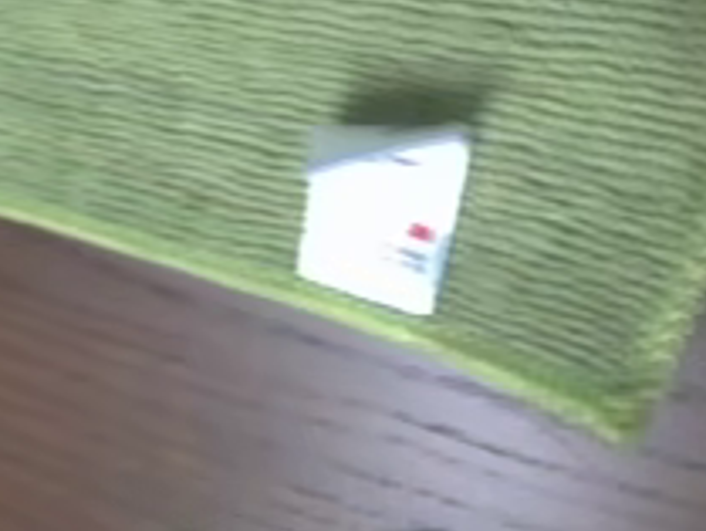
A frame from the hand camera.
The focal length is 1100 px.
How far is the surface at <45, 76> from me, looking through this camera, in cm? A rough figure will do. Write numbers in words.
=> Eighteen centimetres
Checking: how far is the surface at <204, 339> from my camera right now, in cm? A rough figure will do. Write numbers in words.
=> Eighteen centimetres
Where along the depth axis is the surface at <238, 519>, counting from the camera, in cm? A rough figure will do. Write numbers in words.
=> Nineteen centimetres
How far are the surface at <45, 76> and the surface at <454, 441> from each other, in cm? A rough figure will do. Write numbers in words.
=> Nine centimetres
Which of the surface at <325, 76> and the surface at <136, 262> is at the front, depth-wise?
=> The surface at <325, 76>
What's the distance from my viewpoint to the surface at <336, 427>, in cm? A rough figure will do. Write numbers in words.
=> Eighteen centimetres
Estimate how far from the lens the surface at <454, 441> is. In cm, please. A rough figure will do. Write numbers in words.
=> Seventeen centimetres
